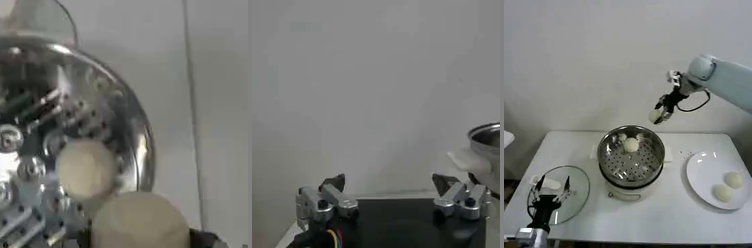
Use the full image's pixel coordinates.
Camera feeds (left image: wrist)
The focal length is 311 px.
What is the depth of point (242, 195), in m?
0.620
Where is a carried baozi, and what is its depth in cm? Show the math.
Position in the image: (139, 225)
Edge pixels: (92, 223), (188, 228)
Size in pixels = √((188 - 92)² + (228 - 223)²) = 96 px
Physical size ≈ 6.1 cm
Depth = focal length · physical size / size in pixels = 311 · 6.1 / 96 = 19.8 cm
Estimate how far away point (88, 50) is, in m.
0.686
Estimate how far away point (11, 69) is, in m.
0.414
